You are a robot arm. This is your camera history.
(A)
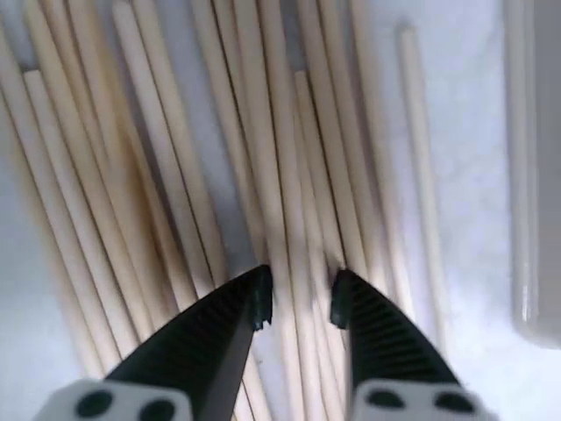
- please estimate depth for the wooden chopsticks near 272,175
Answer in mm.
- approximately 131mm
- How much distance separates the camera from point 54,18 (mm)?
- approximately 110mm
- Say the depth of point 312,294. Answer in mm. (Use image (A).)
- approximately 147mm
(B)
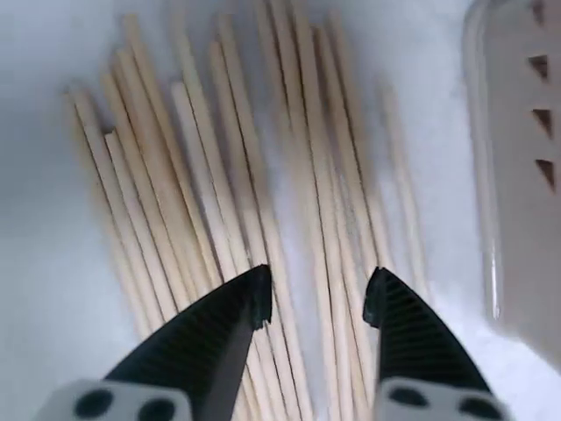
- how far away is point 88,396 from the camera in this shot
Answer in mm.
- approximately 72mm
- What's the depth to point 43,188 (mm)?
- approximately 158mm
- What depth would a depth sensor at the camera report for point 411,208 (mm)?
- approximately 188mm
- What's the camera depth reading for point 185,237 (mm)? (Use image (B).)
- approximately 174mm
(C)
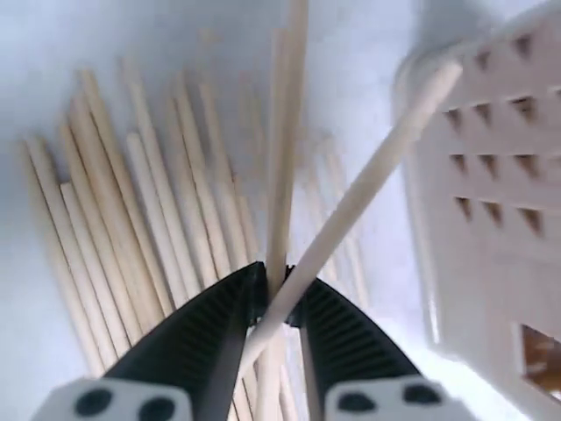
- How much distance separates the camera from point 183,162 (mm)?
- approximately 171mm
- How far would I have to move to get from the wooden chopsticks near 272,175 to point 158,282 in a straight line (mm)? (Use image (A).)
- approximately 53mm
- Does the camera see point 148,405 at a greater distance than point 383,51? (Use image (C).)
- no
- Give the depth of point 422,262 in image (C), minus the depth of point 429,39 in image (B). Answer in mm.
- 42mm
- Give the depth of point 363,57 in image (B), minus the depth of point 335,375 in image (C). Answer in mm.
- 83mm
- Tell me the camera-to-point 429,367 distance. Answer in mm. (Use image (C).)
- approximately 225mm
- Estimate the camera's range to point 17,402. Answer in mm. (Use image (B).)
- approximately 179mm
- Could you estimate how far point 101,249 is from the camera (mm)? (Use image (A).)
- approximately 129mm
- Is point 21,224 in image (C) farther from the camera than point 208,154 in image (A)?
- yes
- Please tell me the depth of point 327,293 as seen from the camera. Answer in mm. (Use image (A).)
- approximately 148mm
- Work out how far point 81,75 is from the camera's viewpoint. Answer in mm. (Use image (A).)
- approximately 115mm
